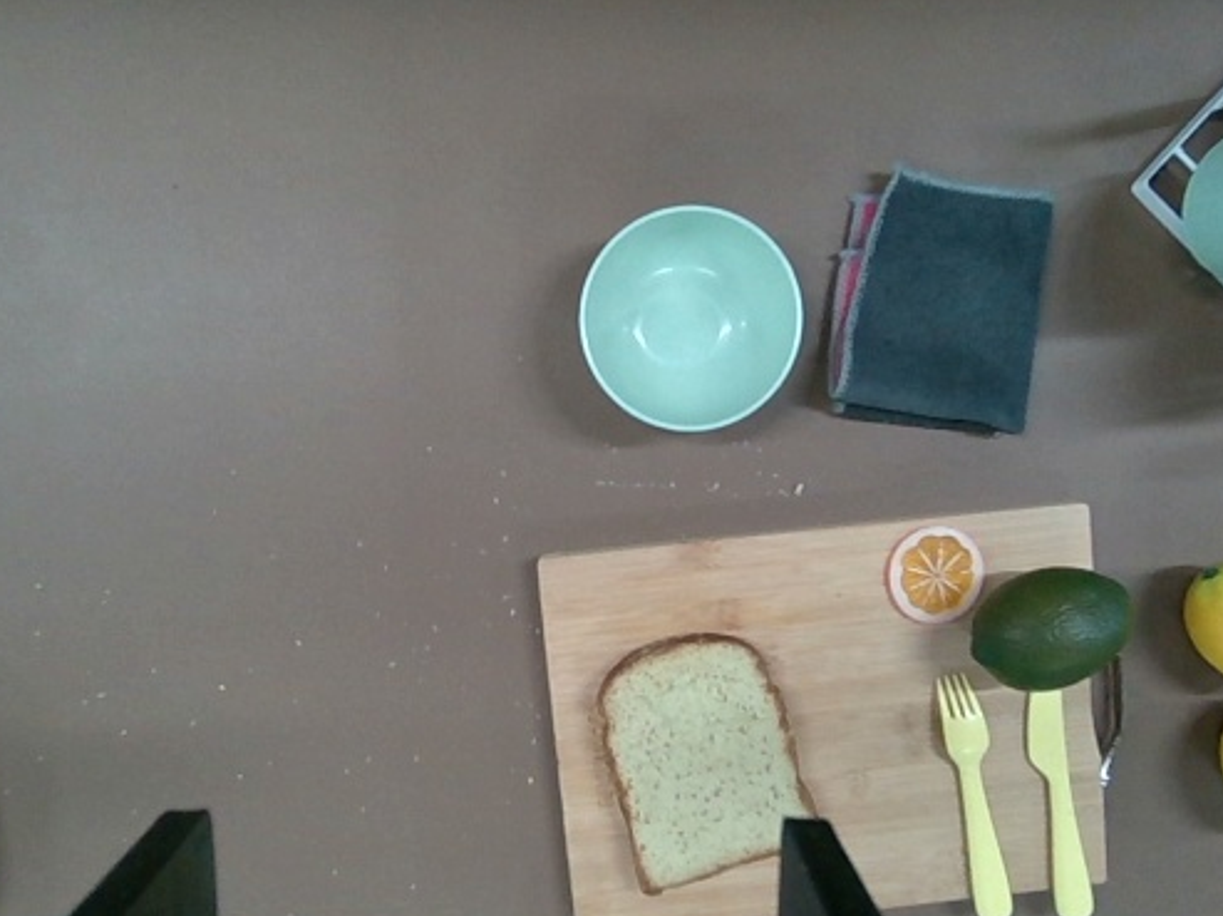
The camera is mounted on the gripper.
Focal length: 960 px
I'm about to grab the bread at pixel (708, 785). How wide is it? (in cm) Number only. 10.6
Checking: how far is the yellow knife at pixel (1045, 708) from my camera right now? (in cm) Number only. 57.1
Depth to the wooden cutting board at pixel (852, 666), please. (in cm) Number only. 57.2
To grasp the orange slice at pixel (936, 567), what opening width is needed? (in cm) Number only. 5.7
